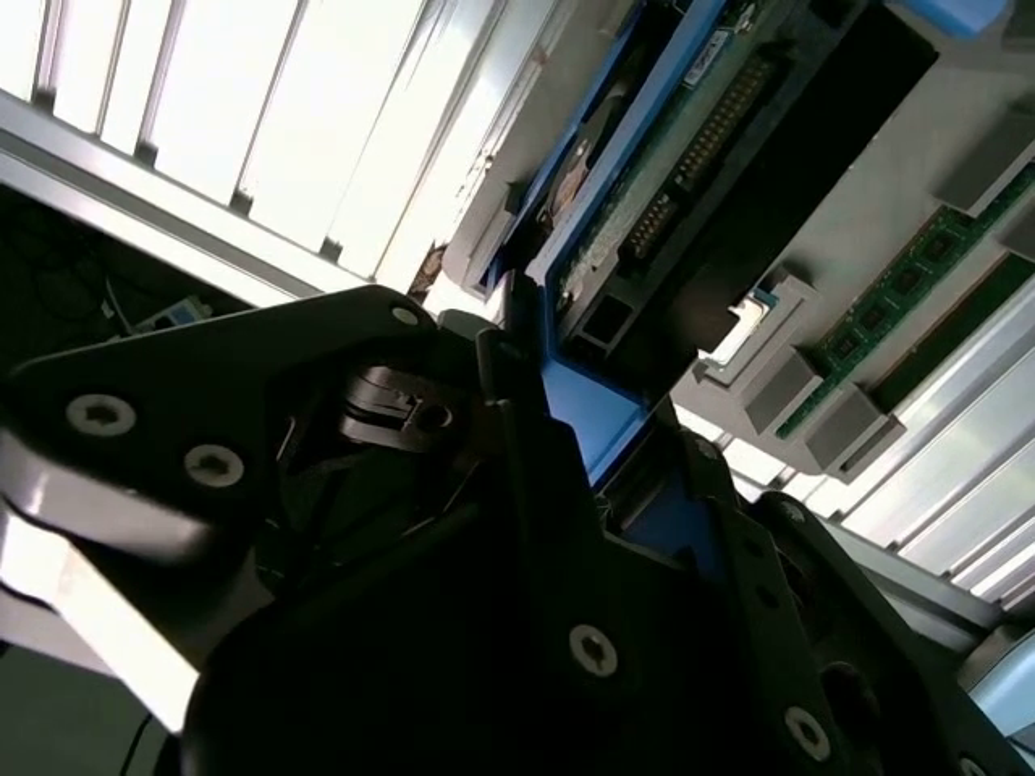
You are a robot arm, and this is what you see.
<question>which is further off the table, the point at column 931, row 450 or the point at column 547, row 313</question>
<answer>It's the point at column 547, row 313.</answer>
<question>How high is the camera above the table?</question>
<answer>It's 260mm up.</answer>
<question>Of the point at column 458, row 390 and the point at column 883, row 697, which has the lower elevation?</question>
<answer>It's the point at column 458, row 390.</answer>
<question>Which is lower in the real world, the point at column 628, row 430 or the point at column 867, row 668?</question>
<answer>It's the point at column 628, row 430.</answer>
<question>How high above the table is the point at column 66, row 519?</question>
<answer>Its height is 212mm.</answer>
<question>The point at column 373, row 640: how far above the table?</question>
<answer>It's 217mm up.</answer>
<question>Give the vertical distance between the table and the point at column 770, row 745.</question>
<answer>Its height is 220mm.</answer>
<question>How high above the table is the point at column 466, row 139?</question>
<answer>It's 0mm up.</answer>
